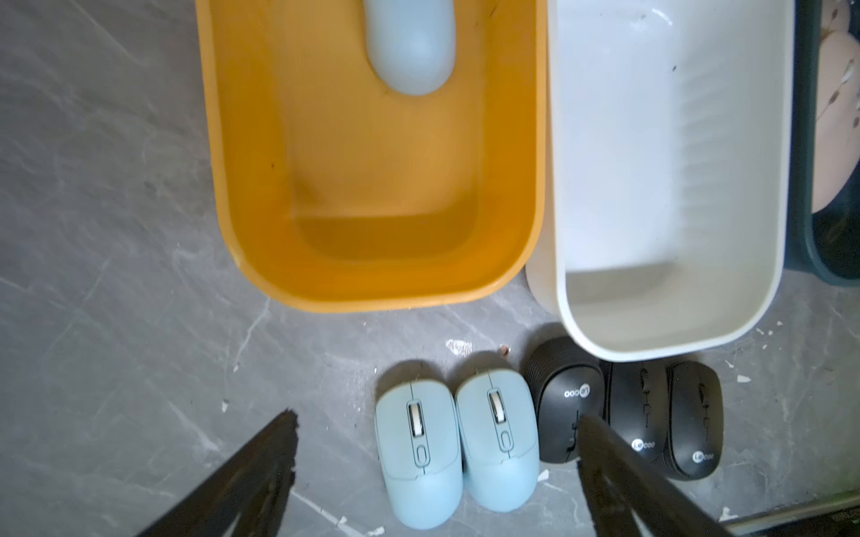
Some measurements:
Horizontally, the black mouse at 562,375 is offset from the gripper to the right.
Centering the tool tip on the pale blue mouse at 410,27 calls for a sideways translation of 1.3 cm to the left.
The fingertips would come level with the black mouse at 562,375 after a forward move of 9.7 cm.
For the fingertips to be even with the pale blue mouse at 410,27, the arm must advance 15.4 cm.
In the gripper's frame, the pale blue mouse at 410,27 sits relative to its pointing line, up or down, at 12.3 cm up.
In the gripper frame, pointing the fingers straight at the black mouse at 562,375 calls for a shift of 9.5 cm to the right and 8.1 cm down.
